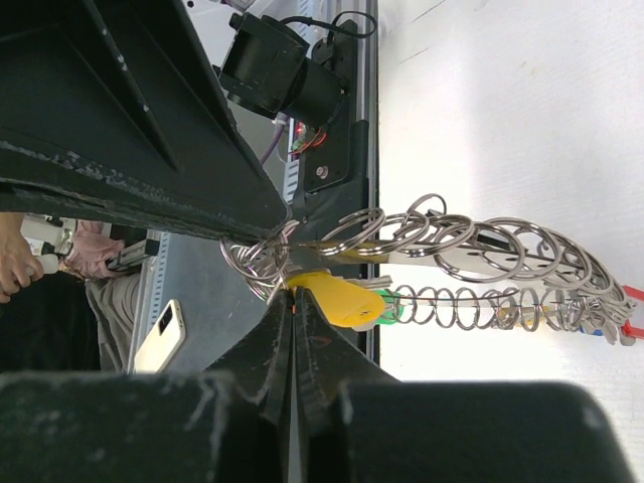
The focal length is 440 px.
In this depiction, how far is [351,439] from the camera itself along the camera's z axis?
0.100 ft

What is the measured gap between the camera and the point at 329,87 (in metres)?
0.46

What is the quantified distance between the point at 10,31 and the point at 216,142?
0.05 m

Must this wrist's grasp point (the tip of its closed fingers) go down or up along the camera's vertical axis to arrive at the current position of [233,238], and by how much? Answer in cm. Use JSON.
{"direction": "up", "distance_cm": 2.0}

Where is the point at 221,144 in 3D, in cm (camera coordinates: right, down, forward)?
(-2.9, -2.8, 12.4)

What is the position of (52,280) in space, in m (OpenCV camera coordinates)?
(-0.642, 0.092, 0.995)

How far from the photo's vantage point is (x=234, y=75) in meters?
0.41

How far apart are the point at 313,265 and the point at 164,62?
3.10 inches

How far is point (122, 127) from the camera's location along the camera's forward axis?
0.10 meters

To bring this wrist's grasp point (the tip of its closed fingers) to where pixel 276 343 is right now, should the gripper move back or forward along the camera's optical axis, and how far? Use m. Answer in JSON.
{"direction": "back", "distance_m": 0.055}

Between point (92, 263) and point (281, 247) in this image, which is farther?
point (92, 263)

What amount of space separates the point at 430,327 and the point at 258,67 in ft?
0.92

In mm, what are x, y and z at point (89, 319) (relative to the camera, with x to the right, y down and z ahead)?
(-563, 188, 1013)

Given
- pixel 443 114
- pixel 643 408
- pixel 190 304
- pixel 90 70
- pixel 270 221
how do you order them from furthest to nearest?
pixel 190 304 > pixel 443 114 > pixel 643 408 > pixel 270 221 > pixel 90 70

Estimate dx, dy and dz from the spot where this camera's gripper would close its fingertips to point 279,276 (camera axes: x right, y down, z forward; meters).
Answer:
(-0.005, -0.007, 0.000)

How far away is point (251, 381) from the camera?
0.07 metres

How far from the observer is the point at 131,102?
0.10 meters

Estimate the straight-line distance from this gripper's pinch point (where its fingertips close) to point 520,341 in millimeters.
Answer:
206

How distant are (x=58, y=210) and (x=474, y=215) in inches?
11.69

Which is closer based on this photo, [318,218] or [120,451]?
[120,451]

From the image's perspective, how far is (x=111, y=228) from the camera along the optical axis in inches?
38.71

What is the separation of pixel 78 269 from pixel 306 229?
74.4cm

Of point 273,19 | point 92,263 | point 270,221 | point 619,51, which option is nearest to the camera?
point 270,221

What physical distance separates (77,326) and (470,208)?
971mm

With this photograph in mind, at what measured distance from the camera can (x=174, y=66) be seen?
0.12m

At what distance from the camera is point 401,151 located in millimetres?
407

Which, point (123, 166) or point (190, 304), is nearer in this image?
point (123, 166)
